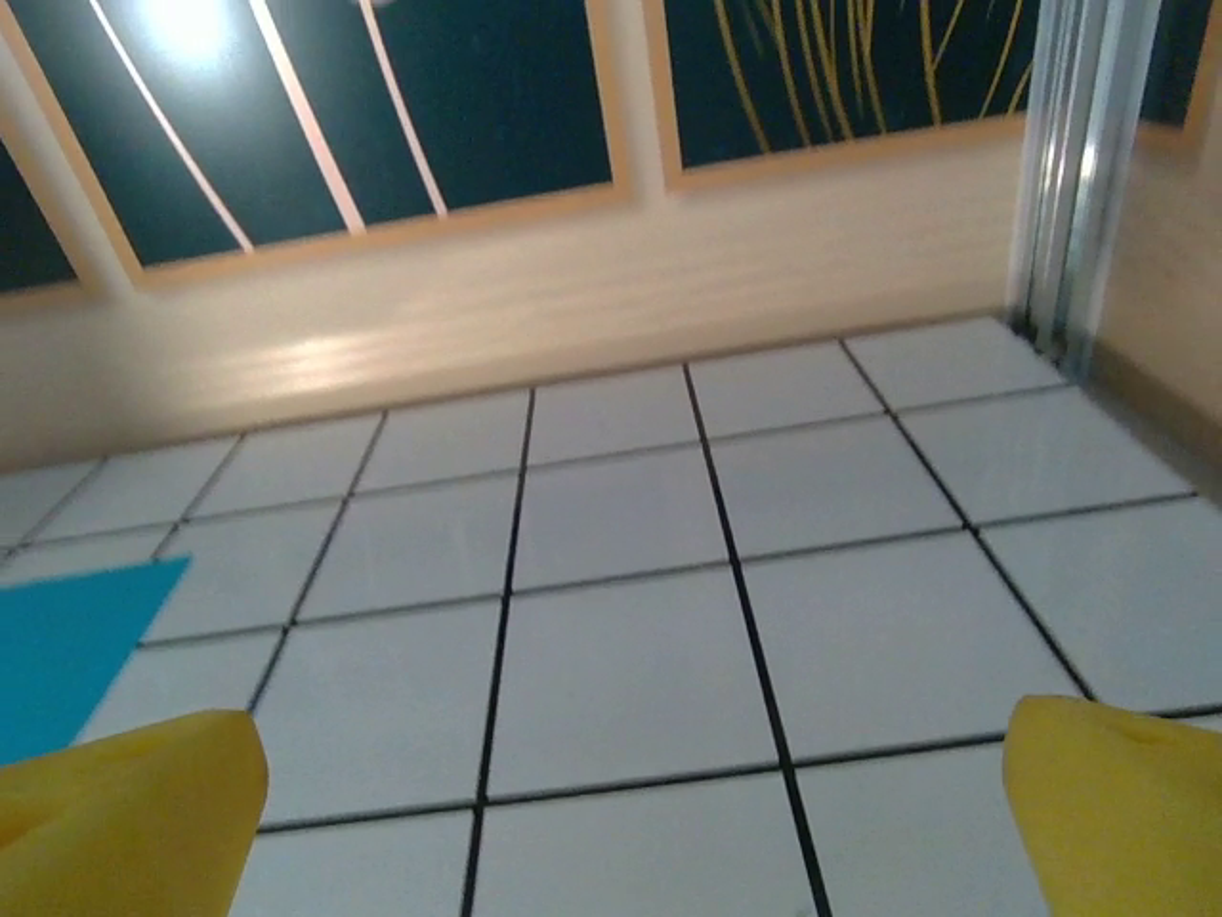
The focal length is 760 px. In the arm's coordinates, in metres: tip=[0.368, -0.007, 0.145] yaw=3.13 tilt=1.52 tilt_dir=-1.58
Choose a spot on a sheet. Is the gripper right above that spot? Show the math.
Sheet: at (67, 650)
Spot straight below the gripper: below the picture
Error right in the picture ≈ -0.278 m
Error up in the picture ≈ 0.195 m
Picture right, in the arm's axes = (cos(yaw), sin(yaw)) = (cos(3.13), sin(3.13)) = (-1.000, 0.012)
Picture up, in the arm's axes = (-sin(yaw), cos(yaw)) = (-0.012, -1.000)
Move = error right * picture right + error up * picture up = -0.278 * (-1.000, 0.012) + 0.195 * (-0.012, -1.000) = (0.276, -0.198) m
New position = tip + move = (0.368, -0.007) + (0.276, -0.198) = (0.644, -0.205) m
Length of the move = sqrt(0.276^2 + (-0.198)^2) = 0.340 m
Lined up (within 0.02 m)? 0.340 >= 0.02, so no
